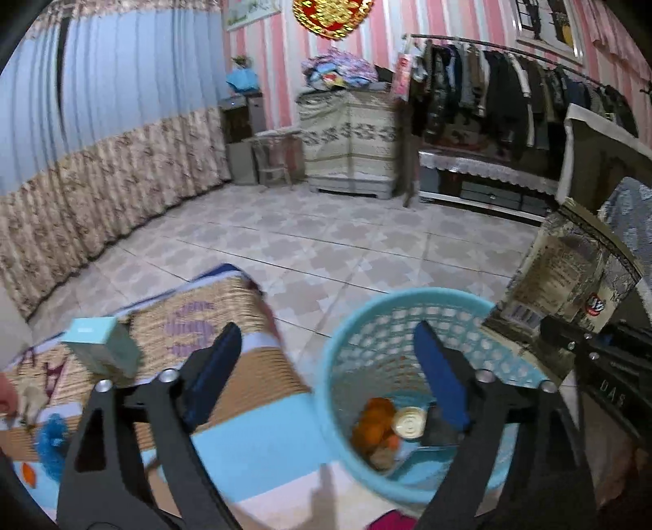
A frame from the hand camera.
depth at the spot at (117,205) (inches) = 65.0
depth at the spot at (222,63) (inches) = 81.7
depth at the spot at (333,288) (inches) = 42.3
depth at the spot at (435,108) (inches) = 50.6
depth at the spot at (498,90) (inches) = 40.5
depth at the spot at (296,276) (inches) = 46.0
